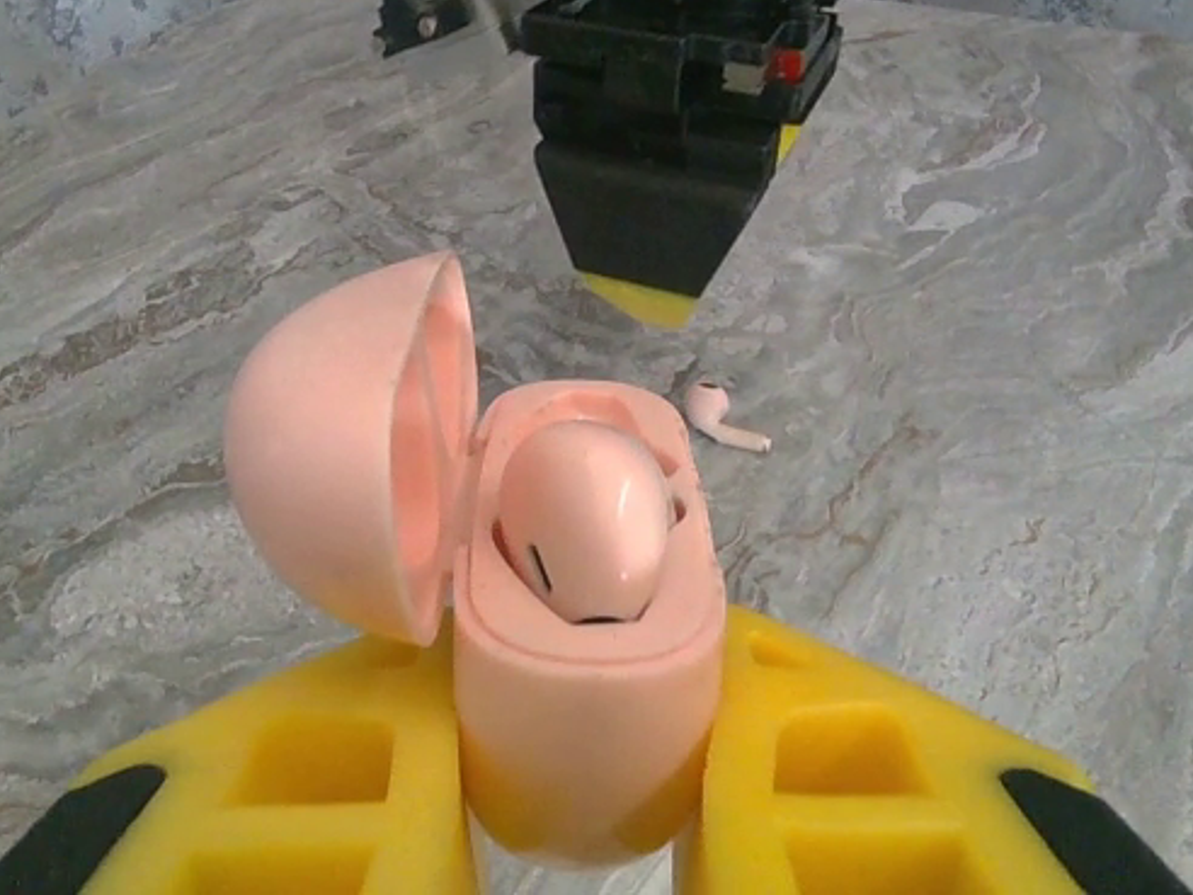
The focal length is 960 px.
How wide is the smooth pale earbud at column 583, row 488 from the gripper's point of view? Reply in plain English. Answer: Edge to edge, the smooth pale earbud at column 583, row 488 spans 1.3 cm.
